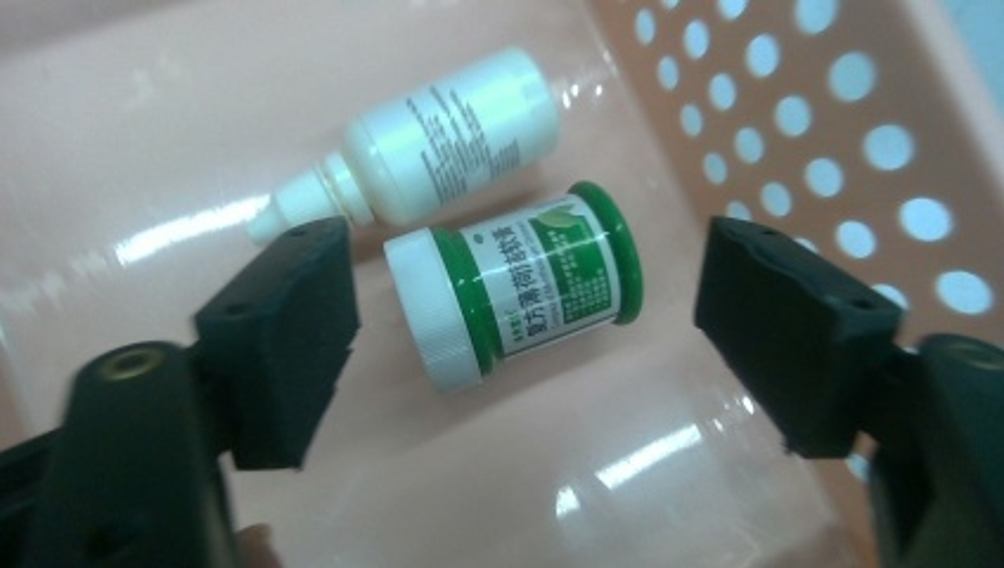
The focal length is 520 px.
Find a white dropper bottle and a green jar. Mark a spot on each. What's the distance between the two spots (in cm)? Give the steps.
White dropper bottle: pixel (441, 140), depth ≈ 12.6 cm
Green jar: pixel (515, 280), depth ≈ 11.8 cm
Gap in the image plane ≈ 3.9 cm
Depth gap = 12.6 - 11.8 = 0.8 cm
Total distance = sqrt(gap in the image plane^2 + depth gap^2) = sqrt(3.9^2 + 0.8^2) = 4.0 cm
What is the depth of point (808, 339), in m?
0.08
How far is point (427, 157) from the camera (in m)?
0.13
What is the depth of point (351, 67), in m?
0.16
